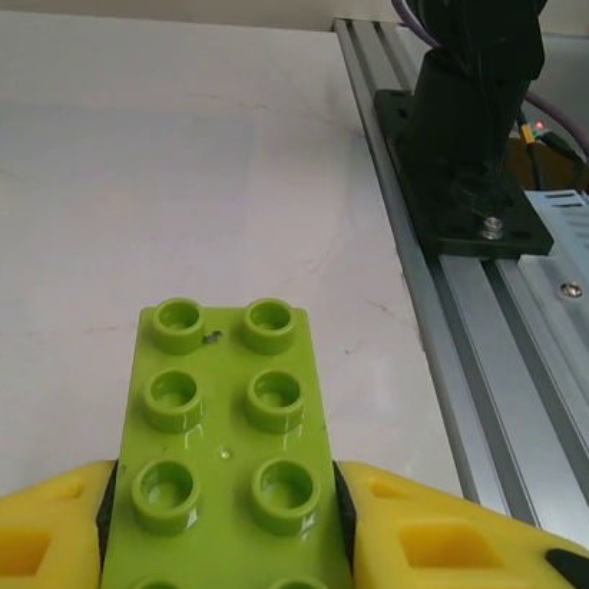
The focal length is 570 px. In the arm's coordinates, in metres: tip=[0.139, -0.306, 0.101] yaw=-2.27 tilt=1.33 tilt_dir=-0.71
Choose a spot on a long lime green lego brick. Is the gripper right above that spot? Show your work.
Long lime green lego brick: at (222, 444)
Spot straight below the gripper: (229, 495)
Gap right in the picture ≈ -0.001 m
Gap up in the picture ≈ 0.000 m
Picture right, in the arm's axes = (cos(yaw), sin(yaw)) = (cos(-2.27), sin(-2.27)) = (-0.644, -0.765)
Picture up, in the arm's axes = (-sin(yaw), cos(yaw)) = (0.765, -0.644)
Move = gap right × picture right + gap up × picture up = -0.001 × (-0.644, -0.765) + 0.000 × (0.765, -0.644) = (0.001, 0.001) m
New position = tip + move = (0.139, -0.306) + (0.001, 0.001) = (0.140, -0.305) m
Distance to move = √(0.001² + 0.001²) = 0.001 m
Lined up (within 0.02 m)? 0.001 < 0.02, so yes
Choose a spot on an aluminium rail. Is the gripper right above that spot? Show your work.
Aluminium rail: at (563, 314)
Spot straight below the gripper: (229, 495)
Gap right in the picture ≈ 0.166 m
Gap up in the picture ≈ 0.149 m
Picture right, in the arm's axes = (cos(yaw), sin(yaw)) = (cos(-2.27), sin(-2.27)) = (-0.644, -0.765)
Picture up, in the arm's axes = (-sin(yaw), cos(yaw)) = (0.765, -0.644)
Move = gap right × picture right + gap up × picture up = 0.166 × (-0.644, -0.765) + 0.149 × (0.765, -0.644) = (0.007, -0.223) m
New position = tip + move = (0.139, -0.306) + (0.007, -0.223) = (0.146, -0.529) m
Distance to move = √(0.007² + (-0.223)²) = 0.223 m
Lined up (within 0.02 m)? 0.223 ≥ 0.02, so no
